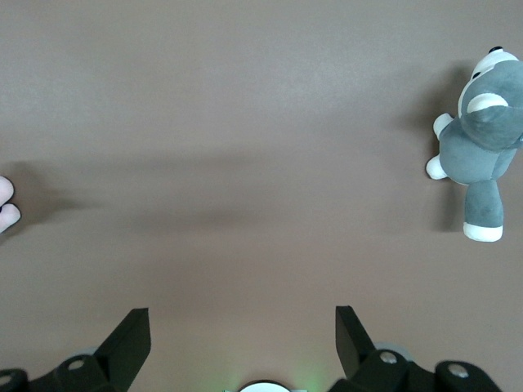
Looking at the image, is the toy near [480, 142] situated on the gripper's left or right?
right
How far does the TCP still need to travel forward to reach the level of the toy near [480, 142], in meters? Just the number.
0.281
